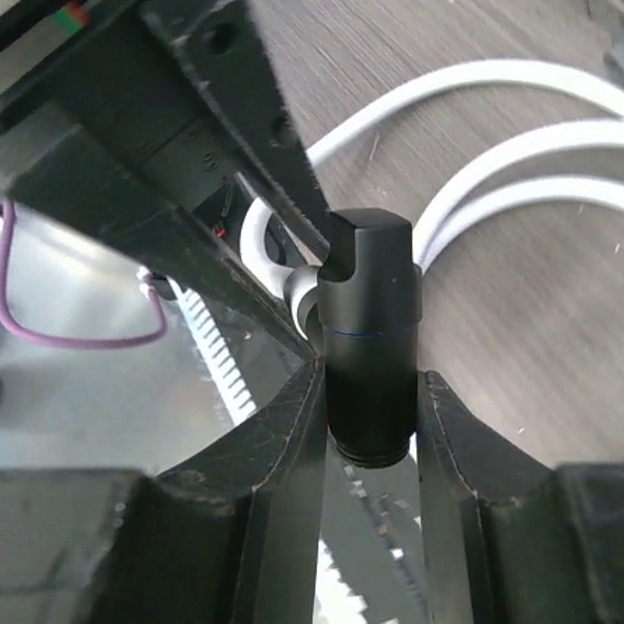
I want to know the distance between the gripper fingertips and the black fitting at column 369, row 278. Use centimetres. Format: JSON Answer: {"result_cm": 3.7}
